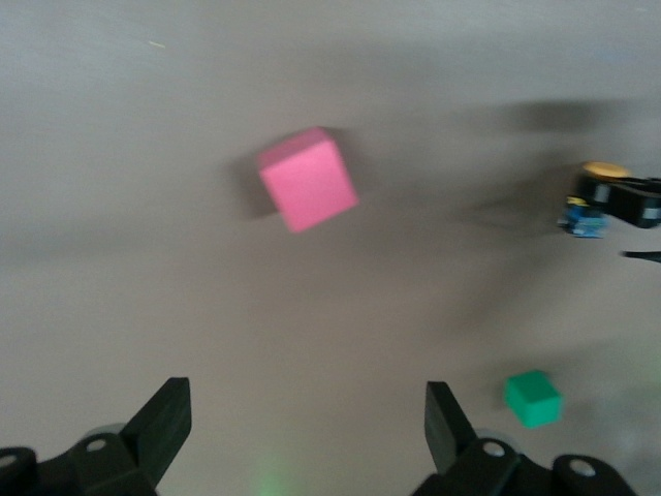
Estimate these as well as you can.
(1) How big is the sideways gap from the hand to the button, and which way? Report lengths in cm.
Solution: Maybe 29.8 cm to the right.
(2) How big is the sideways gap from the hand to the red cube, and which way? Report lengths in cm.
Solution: Maybe 1.0 cm to the left.
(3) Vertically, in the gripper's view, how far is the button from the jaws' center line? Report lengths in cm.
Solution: 12.6 cm up relative to the gripper axis.
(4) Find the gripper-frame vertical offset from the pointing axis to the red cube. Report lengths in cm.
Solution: Estimate: 10.6 cm up.
